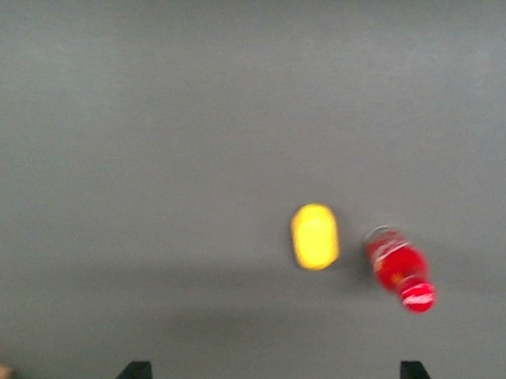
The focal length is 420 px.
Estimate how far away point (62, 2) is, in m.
0.48
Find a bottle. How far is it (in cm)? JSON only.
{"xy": [399, 267], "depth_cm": 38.7}
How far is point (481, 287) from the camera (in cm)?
54.0
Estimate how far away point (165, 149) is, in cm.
51.3
